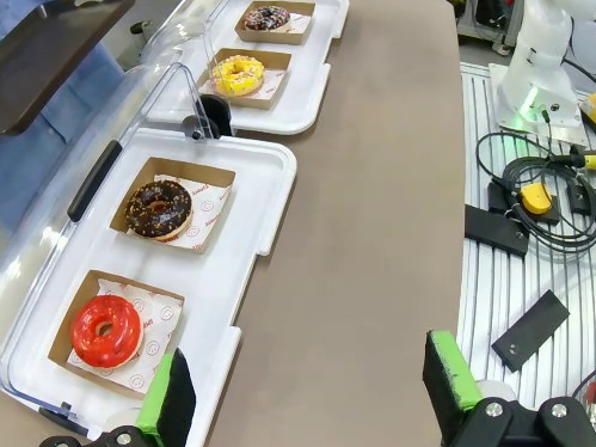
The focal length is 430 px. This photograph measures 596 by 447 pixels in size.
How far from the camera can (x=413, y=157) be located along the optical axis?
0.63 metres

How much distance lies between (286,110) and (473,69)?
59.1 centimetres

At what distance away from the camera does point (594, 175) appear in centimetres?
77.4

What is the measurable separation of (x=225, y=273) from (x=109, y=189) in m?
0.23

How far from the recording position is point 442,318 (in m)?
0.49

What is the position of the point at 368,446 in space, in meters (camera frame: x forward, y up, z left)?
(0.419, -0.238, -0.079)

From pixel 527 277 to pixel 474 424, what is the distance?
68.5 cm

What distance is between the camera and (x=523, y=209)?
2.380 ft

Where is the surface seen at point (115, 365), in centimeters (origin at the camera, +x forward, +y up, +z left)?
(44.2, -16.1, 20.5)

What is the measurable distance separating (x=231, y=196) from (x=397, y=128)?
284 millimetres

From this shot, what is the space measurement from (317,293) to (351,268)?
0.181ft

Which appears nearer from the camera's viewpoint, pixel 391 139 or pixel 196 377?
pixel 196 377

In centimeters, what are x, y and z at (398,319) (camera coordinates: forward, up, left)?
(49.8, -11.4, -12.0)

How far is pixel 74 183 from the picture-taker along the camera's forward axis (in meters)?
0.38

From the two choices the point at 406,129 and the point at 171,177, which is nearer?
the point at 171,177

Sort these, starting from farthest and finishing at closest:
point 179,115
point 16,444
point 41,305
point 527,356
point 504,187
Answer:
point 504,187, point 179,115, point 527,356, point 41,305, point 16,444

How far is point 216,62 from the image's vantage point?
74.7 centimetres

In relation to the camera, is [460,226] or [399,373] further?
[460,226]

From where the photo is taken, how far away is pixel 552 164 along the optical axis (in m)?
0.78

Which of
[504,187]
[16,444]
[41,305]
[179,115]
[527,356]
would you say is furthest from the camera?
[504,187]

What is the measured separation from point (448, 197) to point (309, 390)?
0.33 meters

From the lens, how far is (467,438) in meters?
0.08

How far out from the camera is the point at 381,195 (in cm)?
59.5
